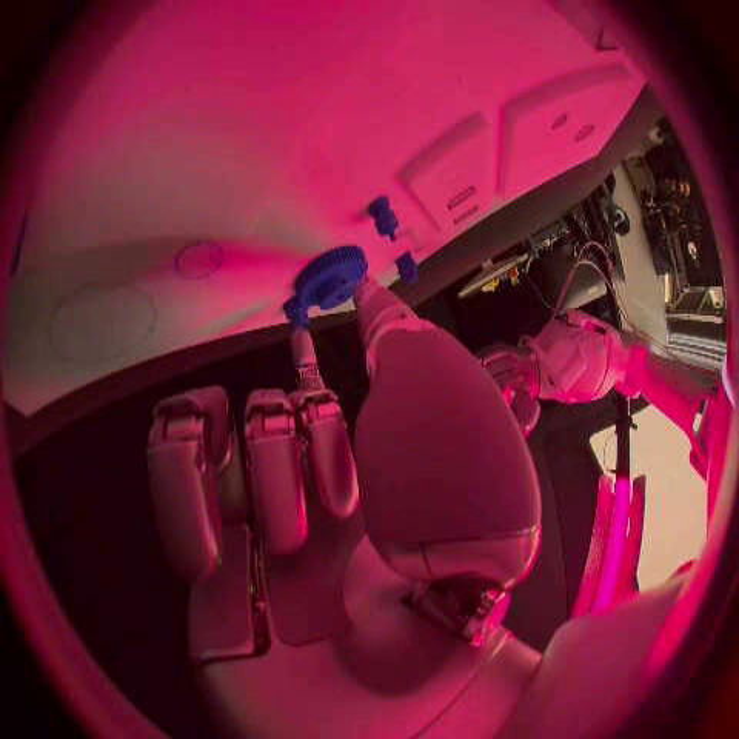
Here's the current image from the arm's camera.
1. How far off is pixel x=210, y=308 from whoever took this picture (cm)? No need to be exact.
11 centimetres
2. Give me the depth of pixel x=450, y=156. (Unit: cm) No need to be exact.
8 centimetres
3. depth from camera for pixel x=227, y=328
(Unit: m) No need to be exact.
0.15 metres
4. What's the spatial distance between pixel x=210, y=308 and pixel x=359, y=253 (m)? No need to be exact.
0.11 metres
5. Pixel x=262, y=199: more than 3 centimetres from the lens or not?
Yes
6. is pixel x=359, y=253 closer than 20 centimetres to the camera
Yes
